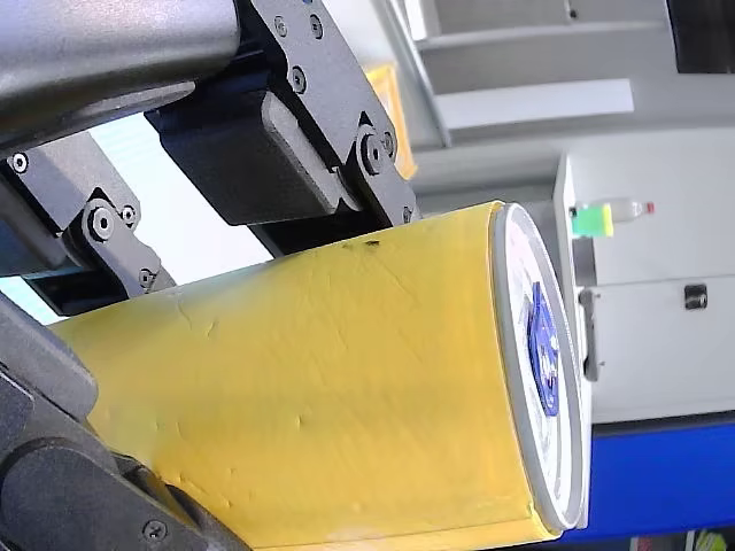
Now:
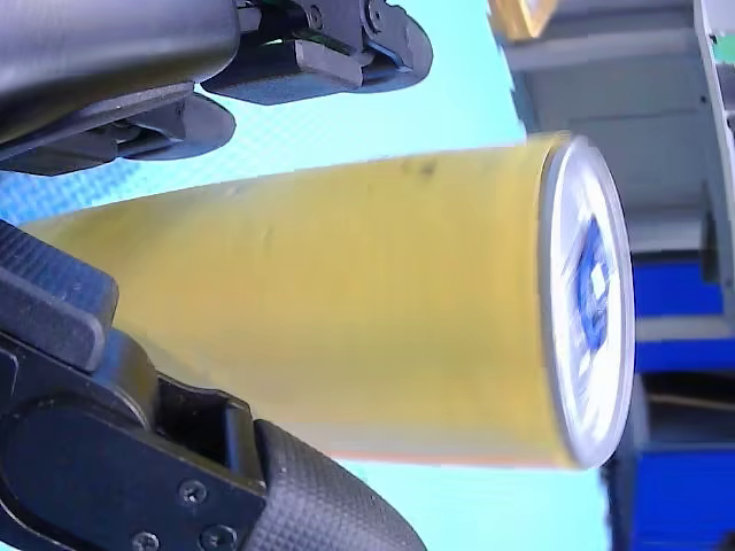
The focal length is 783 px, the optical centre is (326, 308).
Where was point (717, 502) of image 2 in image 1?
out of view
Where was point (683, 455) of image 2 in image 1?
out of view
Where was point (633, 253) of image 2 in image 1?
hidden
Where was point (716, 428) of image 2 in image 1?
out of view
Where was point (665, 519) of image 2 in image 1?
out of view
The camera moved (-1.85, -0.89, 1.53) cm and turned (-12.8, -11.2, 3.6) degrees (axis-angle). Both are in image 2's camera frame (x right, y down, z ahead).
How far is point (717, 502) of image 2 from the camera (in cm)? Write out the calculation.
Match in image 1: out of view, so can't triangulate
Depth by eye ~ 230.1 cm
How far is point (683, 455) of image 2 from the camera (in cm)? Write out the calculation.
Match in image 1: out of view, so can't triangulate
Depth by eye ~ 243.4 cm
